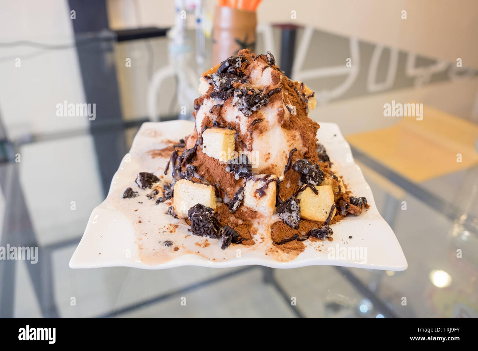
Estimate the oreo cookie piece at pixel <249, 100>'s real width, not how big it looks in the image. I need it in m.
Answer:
Around 0.025 m, I'd say.
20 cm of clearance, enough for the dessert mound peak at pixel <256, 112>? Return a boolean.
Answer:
True
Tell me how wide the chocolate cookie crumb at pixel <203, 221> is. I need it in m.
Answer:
Roughly 0.027 m.
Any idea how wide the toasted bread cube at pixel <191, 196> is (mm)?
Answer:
Looks like 31 mm.
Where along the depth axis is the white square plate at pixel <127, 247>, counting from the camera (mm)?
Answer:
Somewhere near 307 mm.
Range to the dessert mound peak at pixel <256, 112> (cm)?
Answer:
The dessert mound peak at pixel <256, 112> sits about 33.6 cm away.
